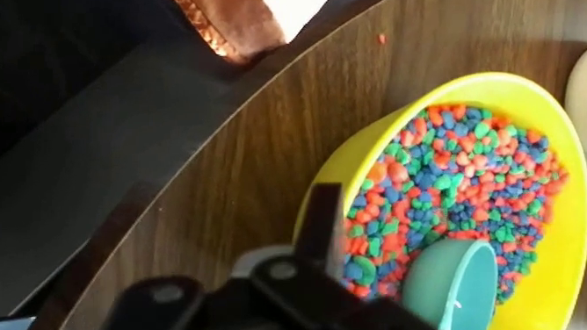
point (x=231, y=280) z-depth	12.6 centimetres.
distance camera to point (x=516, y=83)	28.0 centimetres.
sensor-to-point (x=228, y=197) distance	28.8 centimetres.
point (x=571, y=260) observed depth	35.2 centimetres.
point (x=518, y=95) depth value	29.2 centimetres.
